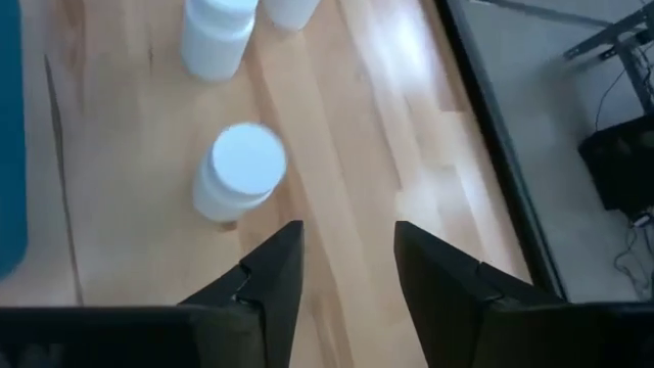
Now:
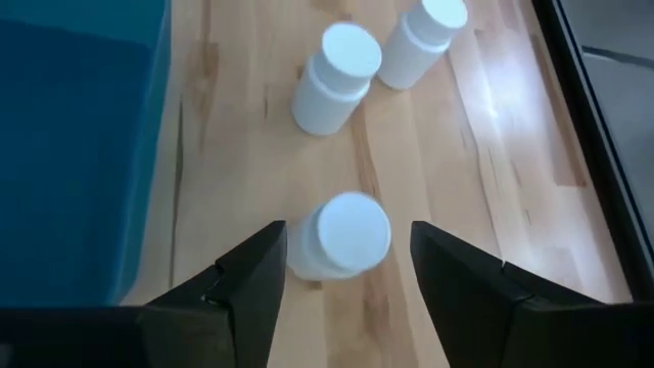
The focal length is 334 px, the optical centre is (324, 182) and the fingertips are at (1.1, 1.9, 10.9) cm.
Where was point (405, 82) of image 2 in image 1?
[296, 21]
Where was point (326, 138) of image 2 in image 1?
[222, 83]
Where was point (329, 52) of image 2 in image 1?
out of view
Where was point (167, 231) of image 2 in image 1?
[55, 194]
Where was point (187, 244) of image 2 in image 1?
[81, 204]
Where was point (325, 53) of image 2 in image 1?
out of view
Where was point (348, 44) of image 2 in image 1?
out of view
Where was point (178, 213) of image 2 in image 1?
[65, 175]
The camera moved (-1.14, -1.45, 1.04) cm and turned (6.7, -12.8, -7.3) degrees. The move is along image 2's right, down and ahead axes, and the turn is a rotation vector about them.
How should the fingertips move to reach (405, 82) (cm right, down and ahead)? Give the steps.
Match in image 1: (296, 21)
Lens distortion: small
With the camera's turn undone = (296, 21) rotated by (-6.7, 12.8, 7.3) degrees = (388, 68)
Shift in x = 388 − 405 = -17 px
Pixels from centre = 388 − 324 = 64 px
Depth = (focal length × move right − pixels from centre × move ahead) / shift = (334 × (-1.14) − 64 × 1.04) / (-17) = (-380.76 − 66.56) / (-17) = -447.32 / (-17) = 26.3 cm
Right of the camera = (x − centre x) × depth / focal length = (405 − 324) × 26.3 / 334 = 6.4 cm
Down from the camera = (y − centre y) × depth / focal length = (82 − 182) × 26.3 / 334 = -7.9 cm
From the fingertips = (right, down, depth) − fingertips = (6.4, -7.9, 26.3) − (1.1, 1.9, 10.9) = (5.3, -9.8, 15.4) cm
Between the fingers? no
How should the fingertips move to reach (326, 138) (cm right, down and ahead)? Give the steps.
Match in image 1: (222, 83)
Lens distortion: small
With the camera's turn undone = (222, 83) rotated by (-6.7, 12.8, 7.3) degrees = (311, 120)
Shift in y = 120 − 138 = -18 px
Pixels from centre = 120 − 182 = -62 px
Depth = (focal length × move down − pixels from centre × move ahead) / shift = (334 × (-1.45) − (-62) × 1.04) / (-18) = (-484.3 − (-64.48)) / (-18) = -419.82 / (-18) = 23.3 cm
Right of the camera = (x − centre x) × depth / focal length = (326 − 324) × 23.3 / 334 = 0.1 cm
Down from the camera = (y − centre y) × depth / focal length = (138 − 182) × 23.3 / 334 = -3.1 cm
From the fingertips = (right, down, depth) − fingertips = (0.1, -3.1, 23.3) − (1.1, 1.9, 10.9) = (-1.0, -5.0, 12.4) cm
Between the fingers? no
